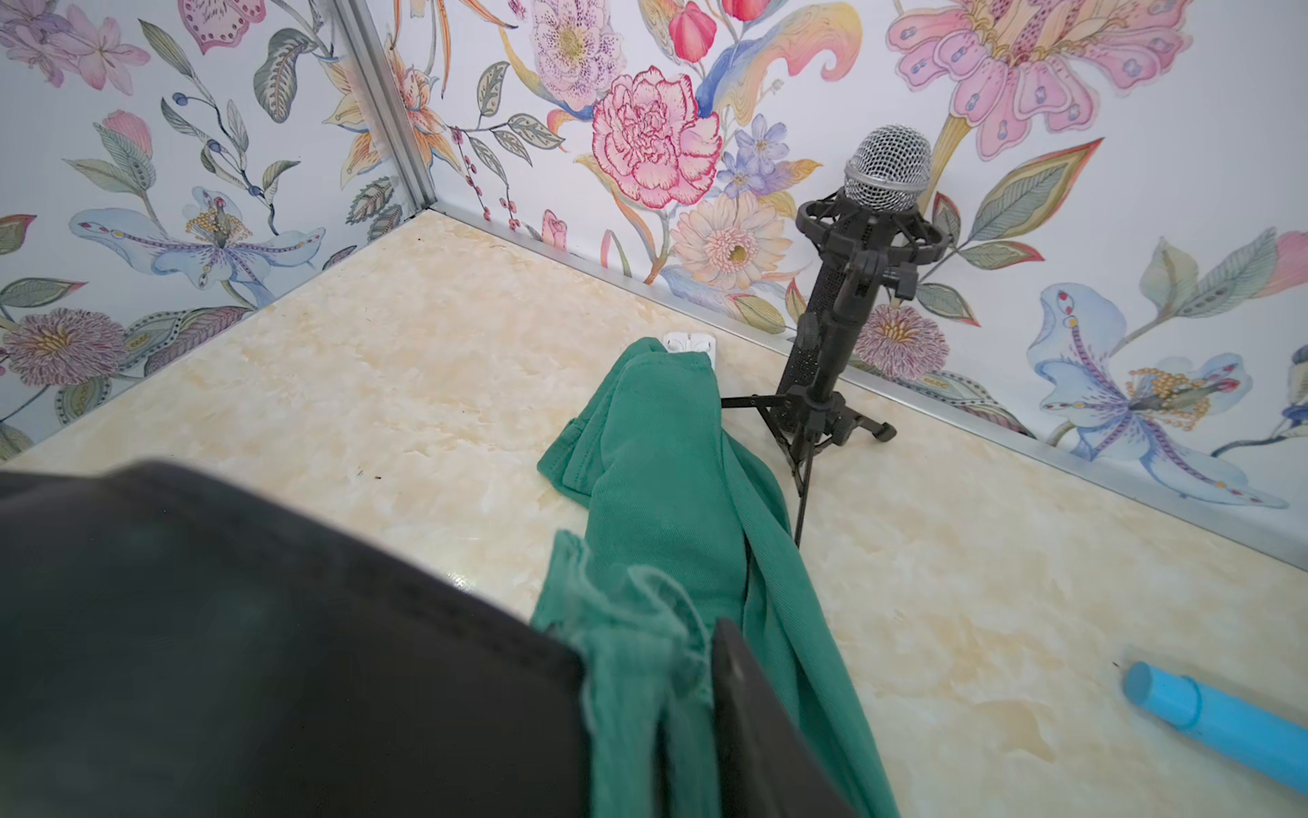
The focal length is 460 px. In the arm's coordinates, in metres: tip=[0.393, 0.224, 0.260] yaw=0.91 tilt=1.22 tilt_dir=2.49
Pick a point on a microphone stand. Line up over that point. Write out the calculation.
Microphone stand: pixel (811, 418)
Where the gripper would land: (652, 787)
Gap right in the picture ≈ 0.119 m
Gap up in the picture ≈ 0.190 m
Picture right, in the arm's axes = (cos(yaw), sin(yaw)) = (cos(0.91), sin(0.91)) = (0.614, 0.790)
Picture up, in the arm's axes = (-sin(yaw), cos(yaw)) = (-0.790, 0.614)
Move = gap right · picture right + gap up · picture up = 0.119 · (0.614, 0.790) + 0.190 · (-0.790, 0.614) = (-0.077, 0.211) m
Target = tip + move = (0.393, 0.224) + (-0.077, 0.211) = (0.316, 0.435) m
Distance to move = √((-0.077)² + 0.211²) = 0.225 m
Lined up already (within 0.02 m)? 0.225 ≥ 0.02, so no
